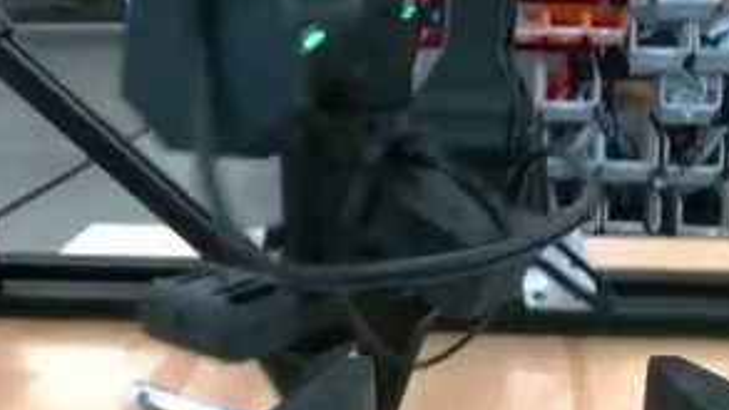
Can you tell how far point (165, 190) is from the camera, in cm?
Around 54.4 cm.

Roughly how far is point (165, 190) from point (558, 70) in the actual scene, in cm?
Around 173.0 cm.

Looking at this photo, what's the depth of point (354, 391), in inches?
Around 3.6 in.

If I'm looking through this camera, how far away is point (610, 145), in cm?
Around 215.9 cm.

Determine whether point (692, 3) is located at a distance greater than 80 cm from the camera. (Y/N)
Y.

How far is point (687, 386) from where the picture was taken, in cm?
Around 8.9 cm.

